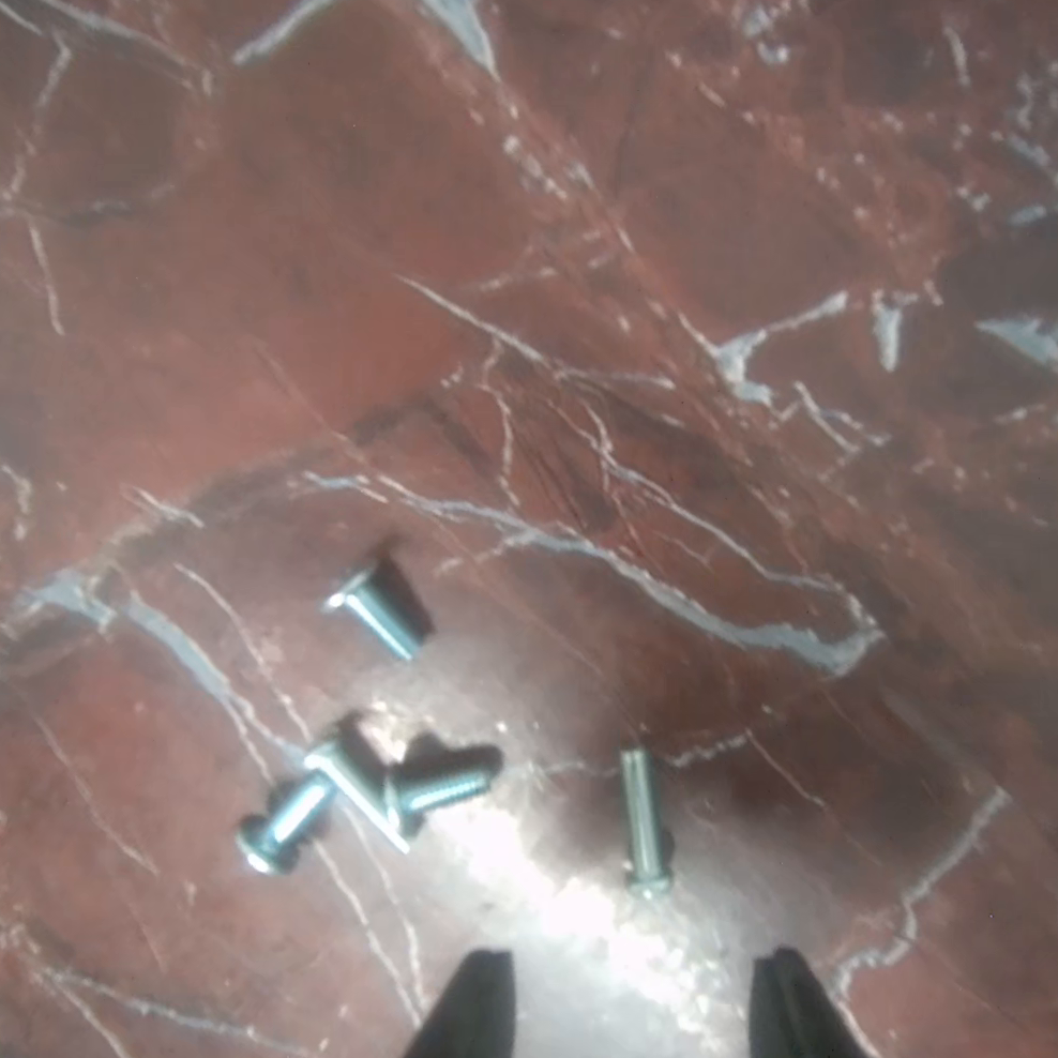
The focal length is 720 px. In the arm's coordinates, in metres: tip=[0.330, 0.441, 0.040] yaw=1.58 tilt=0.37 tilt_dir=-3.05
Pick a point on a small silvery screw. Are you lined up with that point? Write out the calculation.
Small silvery screw: at (635, 764)
Going straight down, the gripper lands at: (639, 885)
Gap right in the image: about -0.001 m
Gap up in the image: about 0.020 m
Image right, in the arm's axes = (cos(yaw), sin(yaw)) = (cos(1.58), sin(1.58)) = (-0.009, 1.000)
Image up, in the arm's axes = (-sin(yaw), cos(yaw)) = (-1.000, -0.009)
Move = gap right * image right + gap up * image up = -0.001 * (-0.009, 1.000) + 0.020 * (-1.000, -0.009) = (-0.020, -0.001) m
New position = tip + move = (0.330, 0.441) + (-0.020, -0.001) = (0.310, 0.440) m
Distance to move = sqrt((-0.020)^2 + (-0.001)^2) = 0.02002 m
Lined up (within 0.02 m)? 0.02002 >= 0.02, so no
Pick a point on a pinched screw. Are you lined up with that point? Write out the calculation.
Pinched screw: at (378, 603)
Going straight down, the gripper lands at: (639, 885)
Gap right in the image: about -0.041 m
Gap up in the image: about 0.044 m
Image right, in the arm's axes = (cos(yaw), sin(yaw)) = (cos(1.58), sin(1.58)) = (-0.009, 1.000)
Image up, in the arm's axes = (-sin(yaw), cos(yaw)) = (-1.000, -0.009)
Move = gap right * image right + gap up * image up = -0.041 * (-0.009, 1.000) + 0.044 * (-1.000, -0.009) = (-0.044, -0.041) m
New position = tip + move = (0.330, 0.441) + (-0.044, -0.041) = (0.286, 0.400) m
Distance to move = sqrt((-0.044)^2 + (-0.041)^2) = 0.060 m
Lined up (within 0.02 m)? 0.060 >= 0.02, so no
